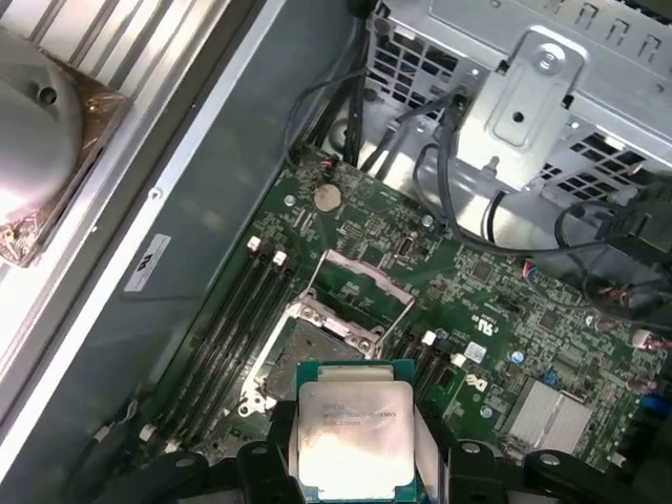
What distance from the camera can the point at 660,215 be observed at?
0.22 meters

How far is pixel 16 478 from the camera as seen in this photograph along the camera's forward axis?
7.25 inches

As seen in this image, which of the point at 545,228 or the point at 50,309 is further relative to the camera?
the point at 545,228

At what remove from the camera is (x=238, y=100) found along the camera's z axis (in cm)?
17.5

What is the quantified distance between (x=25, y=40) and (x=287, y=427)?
0.37 metres

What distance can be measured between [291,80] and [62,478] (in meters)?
0.26

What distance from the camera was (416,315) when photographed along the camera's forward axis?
0.972 ft

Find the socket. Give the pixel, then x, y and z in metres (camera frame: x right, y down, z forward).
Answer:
[326, 348], at (-0.005, 0.064, 0.293)

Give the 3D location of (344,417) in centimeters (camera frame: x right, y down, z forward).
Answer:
(0.4, 6.0, 15.4)

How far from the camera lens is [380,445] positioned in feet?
0.50

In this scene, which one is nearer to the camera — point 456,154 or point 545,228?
point 456,154

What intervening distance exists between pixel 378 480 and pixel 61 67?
37.3 centimetres

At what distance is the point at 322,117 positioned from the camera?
323 mm

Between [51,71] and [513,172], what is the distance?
33.4 centimetres

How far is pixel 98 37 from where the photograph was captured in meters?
0.34

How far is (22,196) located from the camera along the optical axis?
0.30m

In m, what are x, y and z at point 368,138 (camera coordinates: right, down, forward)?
(0.027, -0.092, 0.324)

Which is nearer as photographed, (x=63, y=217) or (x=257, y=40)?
(x=257, y=40)
